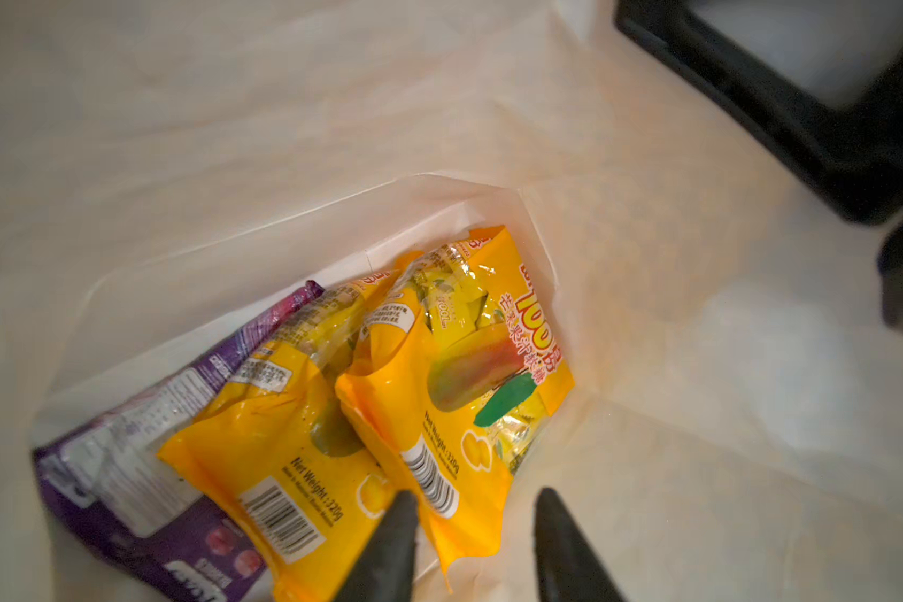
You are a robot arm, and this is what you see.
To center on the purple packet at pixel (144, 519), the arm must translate left.
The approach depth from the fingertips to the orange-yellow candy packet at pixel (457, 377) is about 0.104 m.
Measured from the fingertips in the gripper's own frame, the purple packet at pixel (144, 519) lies 0.142 m to the left, 0.059 m down and 0.039 m forward.
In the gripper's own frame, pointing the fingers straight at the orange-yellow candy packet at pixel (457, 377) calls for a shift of 0.006 m to the left and 0.037 m down.
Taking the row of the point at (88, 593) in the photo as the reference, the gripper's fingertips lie above it.
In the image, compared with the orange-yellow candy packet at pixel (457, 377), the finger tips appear lower.
